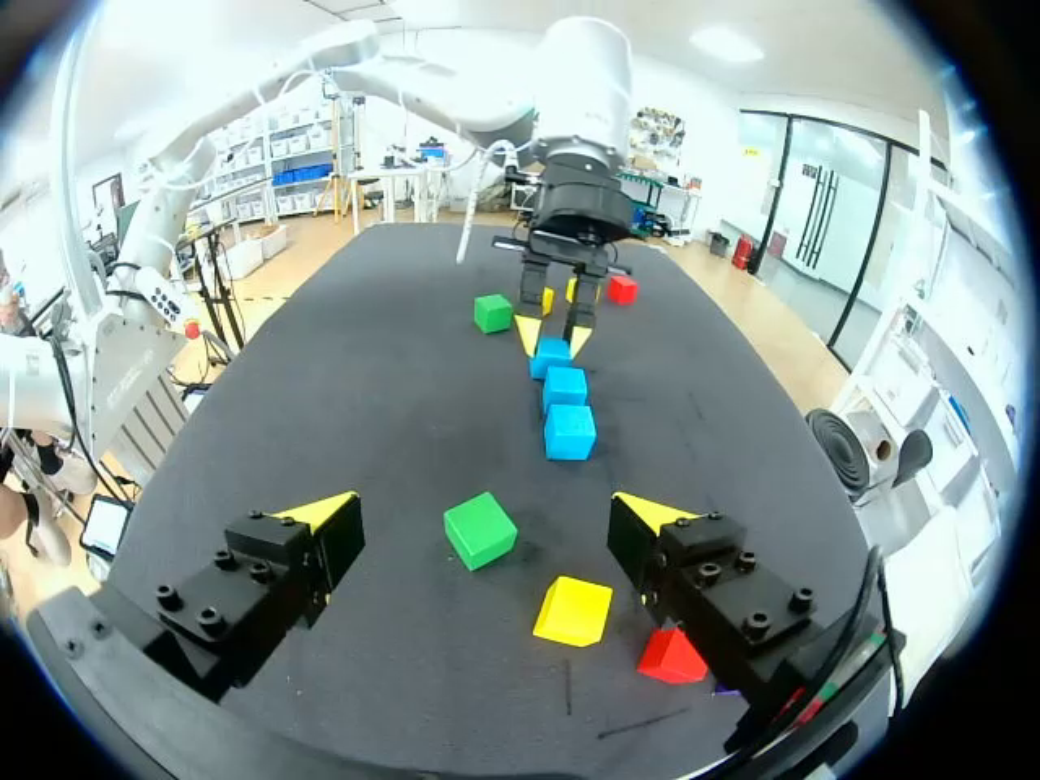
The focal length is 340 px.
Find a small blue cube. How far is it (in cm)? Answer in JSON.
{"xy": [569, 423], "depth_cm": 23.6}
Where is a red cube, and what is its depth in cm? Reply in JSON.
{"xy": [670, 645], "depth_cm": 11.5}
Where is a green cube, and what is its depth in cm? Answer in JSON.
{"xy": [478, 527], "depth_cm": 17.0}
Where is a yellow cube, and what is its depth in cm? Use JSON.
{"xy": [572, 618], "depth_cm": 13.1}
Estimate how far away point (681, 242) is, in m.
3.767
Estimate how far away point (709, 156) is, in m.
3.394
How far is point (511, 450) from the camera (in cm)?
25.0
